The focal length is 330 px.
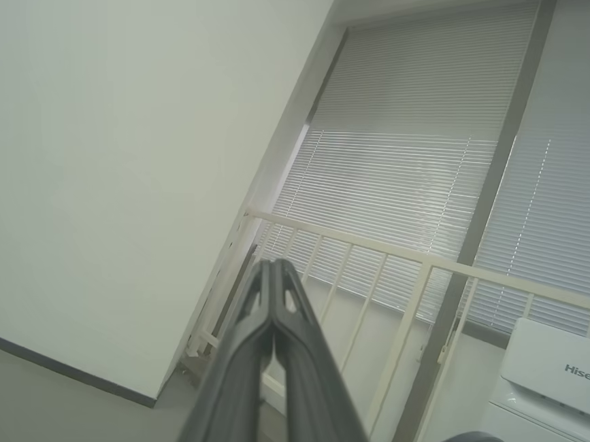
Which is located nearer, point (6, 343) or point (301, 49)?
point (6, 343)

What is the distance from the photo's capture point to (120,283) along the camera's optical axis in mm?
1265

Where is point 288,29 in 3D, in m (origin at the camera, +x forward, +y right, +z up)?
(1.422, -0.023, 0.848)

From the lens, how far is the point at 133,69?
1.226 m

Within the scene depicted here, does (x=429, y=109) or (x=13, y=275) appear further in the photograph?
(x=429, y=109)

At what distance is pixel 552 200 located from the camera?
113.7cm

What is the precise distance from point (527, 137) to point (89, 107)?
5.437 feet

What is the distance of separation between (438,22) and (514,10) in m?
0.332

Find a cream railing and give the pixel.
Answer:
(391, 251)

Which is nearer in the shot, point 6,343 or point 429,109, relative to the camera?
point 6,343

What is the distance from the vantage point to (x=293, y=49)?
4.731 feet

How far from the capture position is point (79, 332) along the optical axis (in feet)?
4.006

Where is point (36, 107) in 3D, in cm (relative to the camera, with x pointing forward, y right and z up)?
(113.4, -94.8, 41.8)

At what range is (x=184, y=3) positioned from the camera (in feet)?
4.150

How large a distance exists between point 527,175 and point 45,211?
5.829 ft

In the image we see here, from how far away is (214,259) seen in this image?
55.00 inches

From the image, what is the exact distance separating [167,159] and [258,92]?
0.482m

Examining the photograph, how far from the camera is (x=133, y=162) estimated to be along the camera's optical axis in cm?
125.5

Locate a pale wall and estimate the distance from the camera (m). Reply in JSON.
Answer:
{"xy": [50, 143], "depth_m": 1.161}
